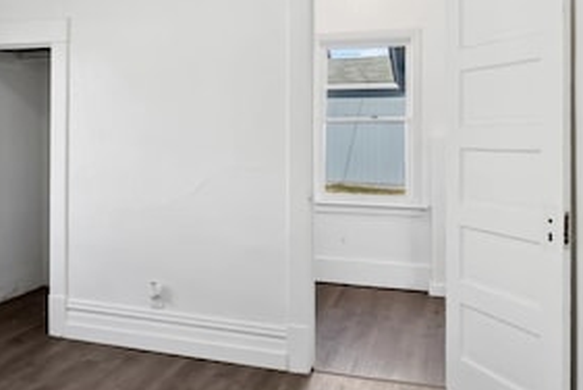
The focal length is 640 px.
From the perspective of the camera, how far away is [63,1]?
402cm

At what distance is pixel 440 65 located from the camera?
5.68m

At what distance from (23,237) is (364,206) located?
118 inches

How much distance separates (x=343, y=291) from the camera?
18.9ft

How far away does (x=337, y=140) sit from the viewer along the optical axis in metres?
6.21

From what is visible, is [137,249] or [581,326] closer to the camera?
[581,326]

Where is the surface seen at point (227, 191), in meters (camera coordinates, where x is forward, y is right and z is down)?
(3.89, -0.40, -0.02)

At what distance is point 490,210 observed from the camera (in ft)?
10.4

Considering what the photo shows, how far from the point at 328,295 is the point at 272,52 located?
2.55m

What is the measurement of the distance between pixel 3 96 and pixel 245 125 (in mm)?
2207

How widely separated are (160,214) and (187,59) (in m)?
0.99

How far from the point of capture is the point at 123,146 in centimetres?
401

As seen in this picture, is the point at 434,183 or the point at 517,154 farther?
the point at 434,183

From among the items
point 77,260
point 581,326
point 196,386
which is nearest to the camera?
point 581,326

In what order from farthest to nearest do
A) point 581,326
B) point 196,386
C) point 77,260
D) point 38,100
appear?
point 38,100
point 77,260
point 196,386
point 581,326

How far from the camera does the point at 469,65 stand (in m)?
3.26

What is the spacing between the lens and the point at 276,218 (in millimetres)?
3824

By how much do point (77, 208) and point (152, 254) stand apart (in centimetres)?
61

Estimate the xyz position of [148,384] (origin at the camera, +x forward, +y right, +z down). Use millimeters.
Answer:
(3497, -791, 1028)

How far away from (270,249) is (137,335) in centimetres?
104

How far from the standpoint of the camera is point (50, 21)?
4.04 m

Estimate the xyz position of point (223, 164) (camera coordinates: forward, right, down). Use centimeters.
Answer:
(388, -43, -19)
